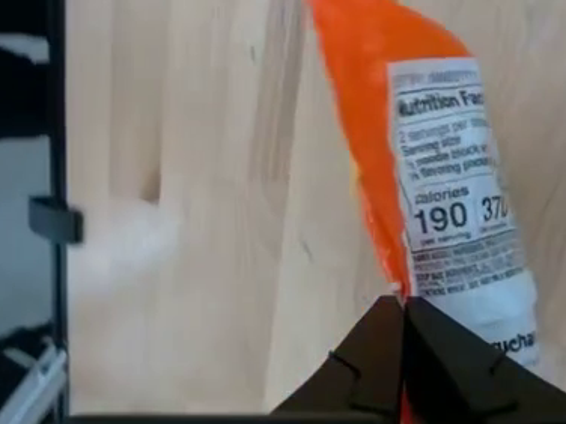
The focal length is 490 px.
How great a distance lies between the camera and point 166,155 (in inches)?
12.32

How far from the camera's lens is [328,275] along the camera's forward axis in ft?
0.855

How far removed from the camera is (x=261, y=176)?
27.6 centimetres

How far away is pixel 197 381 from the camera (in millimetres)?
328

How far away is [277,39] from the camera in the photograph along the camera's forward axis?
0.257 metres

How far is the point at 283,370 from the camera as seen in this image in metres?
0.287

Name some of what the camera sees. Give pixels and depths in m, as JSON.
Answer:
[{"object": "orange noodle packet", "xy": [447, 197], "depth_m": 0.103}]

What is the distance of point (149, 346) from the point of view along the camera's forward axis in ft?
1.143

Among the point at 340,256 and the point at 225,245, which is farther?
the point at 225,245

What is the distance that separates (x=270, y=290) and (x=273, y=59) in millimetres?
127

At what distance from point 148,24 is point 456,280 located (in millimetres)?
266

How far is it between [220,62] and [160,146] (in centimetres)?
6.8

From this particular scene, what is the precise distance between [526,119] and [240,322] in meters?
0.197

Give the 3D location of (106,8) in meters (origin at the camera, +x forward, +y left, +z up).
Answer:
(0.321, 0.107, 0.125)

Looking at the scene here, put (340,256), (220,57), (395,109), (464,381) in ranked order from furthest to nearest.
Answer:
(220,57)
(340,256)
(395,109)
(464,381)

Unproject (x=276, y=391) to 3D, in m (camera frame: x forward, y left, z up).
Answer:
(0.292, 0.004, -0.109)

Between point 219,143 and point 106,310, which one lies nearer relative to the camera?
point 219,143

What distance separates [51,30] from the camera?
35.2cm
